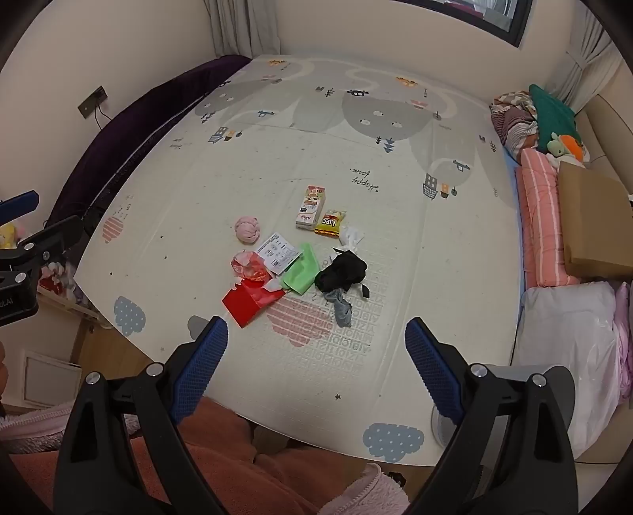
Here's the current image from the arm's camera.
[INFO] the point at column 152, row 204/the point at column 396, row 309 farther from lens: the point at column 152, row 204
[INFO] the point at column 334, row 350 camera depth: 53.5 centimetres
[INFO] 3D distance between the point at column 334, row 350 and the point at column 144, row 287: 57.8 centimetres
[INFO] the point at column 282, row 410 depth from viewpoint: 47.5 centimetres
